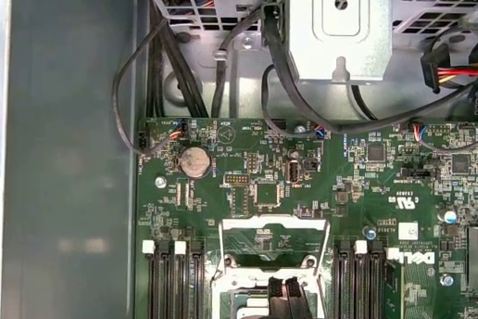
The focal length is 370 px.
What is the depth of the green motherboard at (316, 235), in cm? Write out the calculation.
Physical size ≈ 23.0 cm
Endpoints: (136, 230), (470, 240)
Size in the image = sqrt((470 - 136)^2 + (240 - 230)^2) = 334 px
Depth = focal length * physical size / size in the image = 370 * 23.0 / 334 = 25.5 cm
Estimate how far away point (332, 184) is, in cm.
25.2
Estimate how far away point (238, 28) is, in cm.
24.6
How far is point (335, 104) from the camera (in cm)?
26.6
